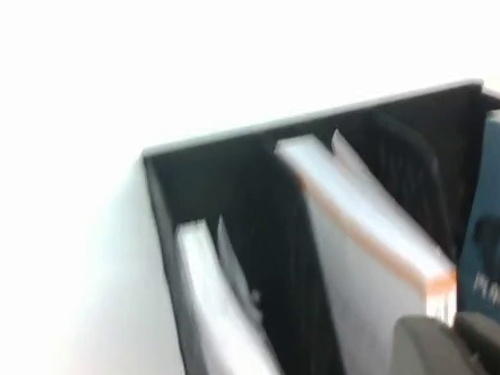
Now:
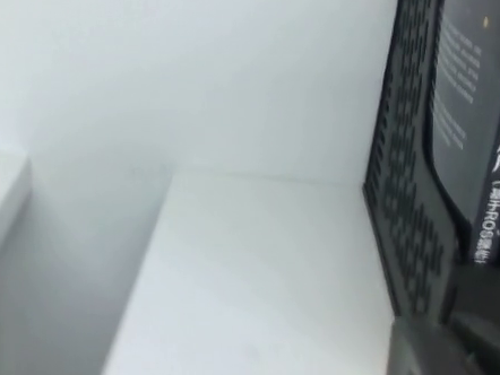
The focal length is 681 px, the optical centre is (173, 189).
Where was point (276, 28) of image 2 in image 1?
[64, 333]
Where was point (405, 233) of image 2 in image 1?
out of view
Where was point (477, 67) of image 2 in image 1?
out of view
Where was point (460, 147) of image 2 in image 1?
out of view
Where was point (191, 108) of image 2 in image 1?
out of view
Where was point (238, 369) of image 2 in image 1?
out of view
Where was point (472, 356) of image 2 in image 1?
on the gripper
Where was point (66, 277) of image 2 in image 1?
out of view
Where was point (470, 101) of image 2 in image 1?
out of view
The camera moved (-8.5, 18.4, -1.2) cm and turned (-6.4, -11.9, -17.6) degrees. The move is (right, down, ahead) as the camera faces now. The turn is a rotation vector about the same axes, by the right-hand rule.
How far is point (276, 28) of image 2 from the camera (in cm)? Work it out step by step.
Same point in image 1: (64, 333)
Lens distortion: small
With the camera's turn undone = (64, 333) rotated by (6.4, 11.9, 17.6) degrees = (179, 237)
Disparity in y = 237 - 28 = 209 px
Pixels from centre = 237 - 189 = 48 px
Depth = (focal length × move down - pixels from centre × move ahead) / disparity = (681 × 18.4 - 48 × (-1.2)) / 209 = (12530.4 - (-57.6)) / 209 = 12588 / 209 = 60.2 cm
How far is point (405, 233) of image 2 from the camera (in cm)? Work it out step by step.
Same point in image 1: out of view, so can't triangulate
Estimated depth ≈ 48.0 cm
